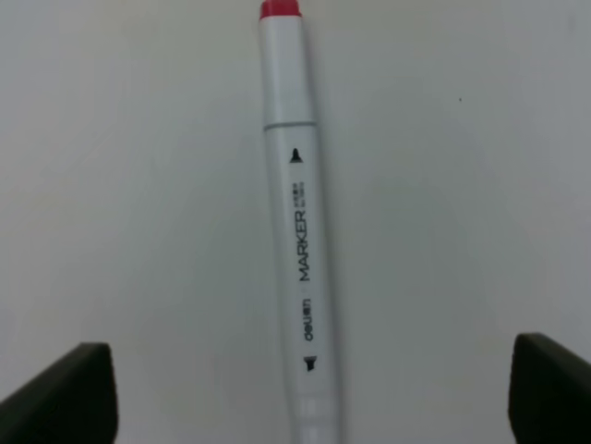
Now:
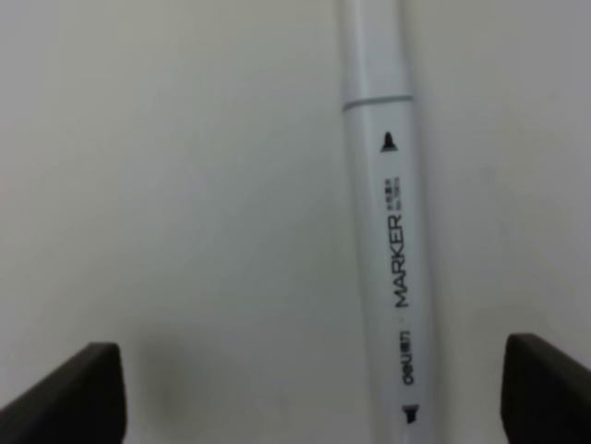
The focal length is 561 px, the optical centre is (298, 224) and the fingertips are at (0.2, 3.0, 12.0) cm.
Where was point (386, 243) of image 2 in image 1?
[293, 232]
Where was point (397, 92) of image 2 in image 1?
[304, 119]
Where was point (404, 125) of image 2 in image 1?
[308, 143]
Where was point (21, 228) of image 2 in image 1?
out of view
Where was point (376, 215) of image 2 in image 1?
[286, 211]
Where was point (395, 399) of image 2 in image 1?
[298, 351]
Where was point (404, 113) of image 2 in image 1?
[308, 134]
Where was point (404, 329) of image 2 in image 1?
[306, 298]
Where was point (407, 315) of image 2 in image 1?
[308, 287]
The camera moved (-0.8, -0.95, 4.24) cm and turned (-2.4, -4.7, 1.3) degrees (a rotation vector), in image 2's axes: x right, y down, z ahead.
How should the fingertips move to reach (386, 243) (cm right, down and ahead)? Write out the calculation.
In image 1: (293, 232)
Lens distortion: small
Without the rotation = (293, 232) rotated by (2.4, 4.7, -1.3) degrees = (339, 208)
Shift in x = 339 - 386 = -47 px
Pixels from centre = 339 - 298 = 41 px
Depth = (focal length · move right - pixels from centre · move ahead) / shift = (561 · (-0.8) - 41 · 4.24) / (-47) = (-448.8 - 173.84) / (-47) = -622.64 / (-47) = 13.2 cm
Right of the camera = (x - centre x) · depth / focal length = (386 - 298) · 13.2 / 561 = 2.1 cm
Down from the camera = (y - centre y) · depth / focal length = (243 - 224) · 13.2 / 561 = 0.4 cm
From the fingertips = (right, down, depth) - fingertips = (2.1, 0.4, 13.2) - (0.2, 3.0, 12.0) = (1.9, -2.6, 1.2) cm
Would the fingertips close on that exact spot? no
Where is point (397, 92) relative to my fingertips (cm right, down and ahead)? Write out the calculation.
In image 1: (304, 119)
Lens distortion: small
Without the rotation = (304, 119) rotated by (2.4, 4.7, -1.3) degrees = (348, 93)
Shift in x = 348 - 397 = -49 px
Pixels from centre = 348 - 298 = 50 px
Depth = (focal length · move right - pixels from centre · move ahead) / shift = (561 · (-0.8) - 50 · 4.24) / (-49) = (-448.8 - 212) / (-49) = -660.8 / (-49) = 13.5 cm
Right of the camera = (x - centre x) · depth / focal length = (397 - 298) · 13.5 / 561 = 2.4 cm
Down from the camera = (y - centre y) · depth / focal length = (92 - 224) · 13.5 / 561 = -3.2 cm
From the fingertips = (right, down, depth) - fingertips = (2.4, -3.2, 13.5) - (0.2, 3.0, 12.0) = (2.2, -6.2, 1.5) cm
Would the fingertips close on that exact spot? no
